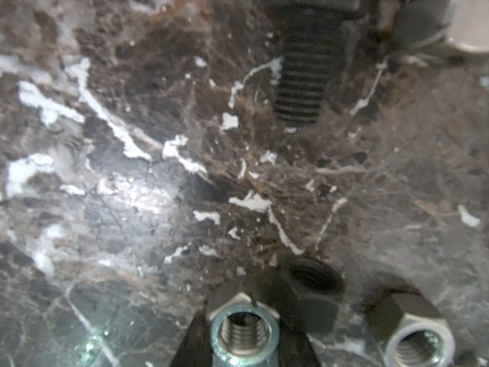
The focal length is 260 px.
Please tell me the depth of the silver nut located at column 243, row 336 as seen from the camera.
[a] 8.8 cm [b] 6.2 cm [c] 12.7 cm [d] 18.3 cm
[a]
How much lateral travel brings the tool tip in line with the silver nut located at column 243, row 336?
left: 0.1 cm
